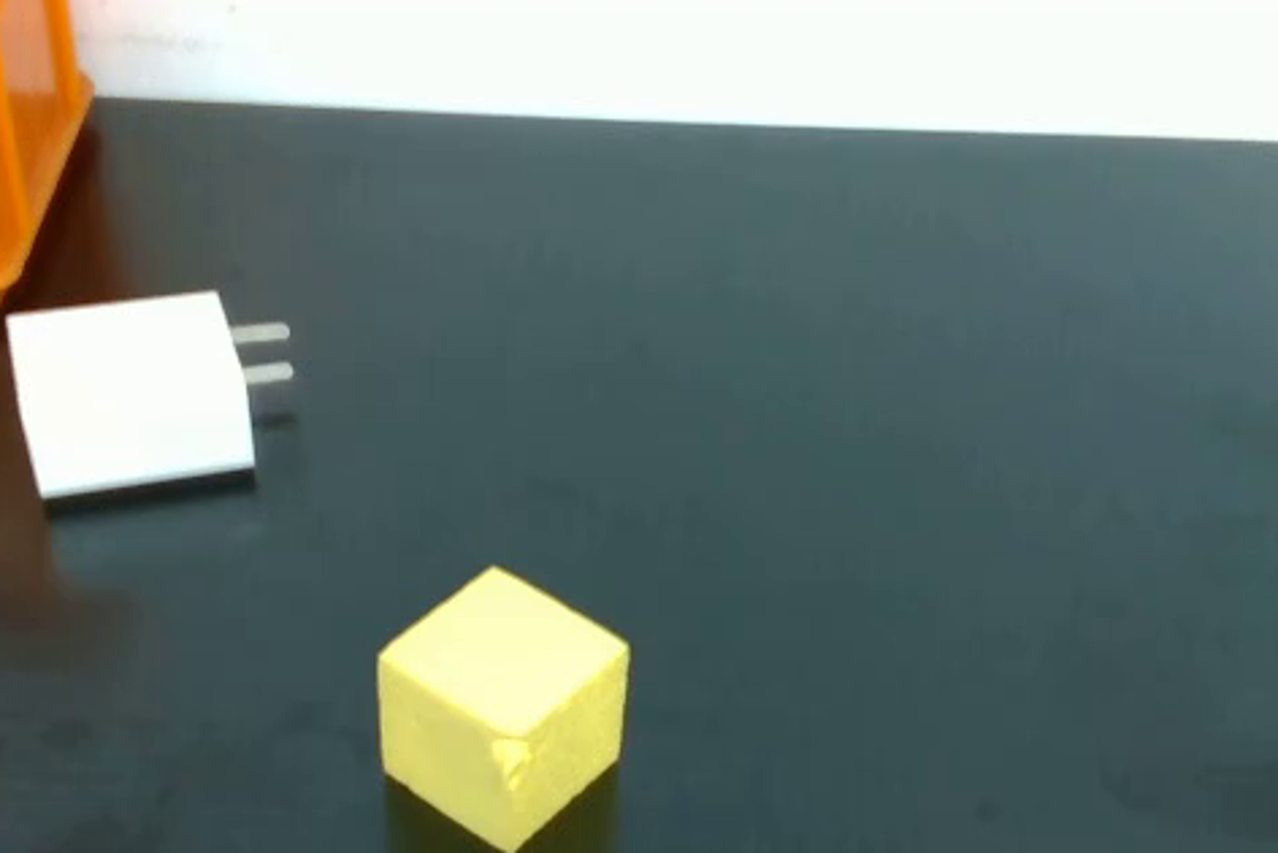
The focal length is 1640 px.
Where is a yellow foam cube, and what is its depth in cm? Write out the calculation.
Location: (504, 708)
Opposite edges: (433, 805), (567, 608)
Apparent size = sqrt((567 - 433)^2 + (805 - 608)^2) = 238 px
Real size ≈ 5.0 cm
Depth = focal length * real size / apparent size = 1640 * 5.0 / 238 = 34.5 cm
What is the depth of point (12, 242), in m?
0.466
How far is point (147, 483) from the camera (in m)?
0.415
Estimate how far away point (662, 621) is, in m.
0.395
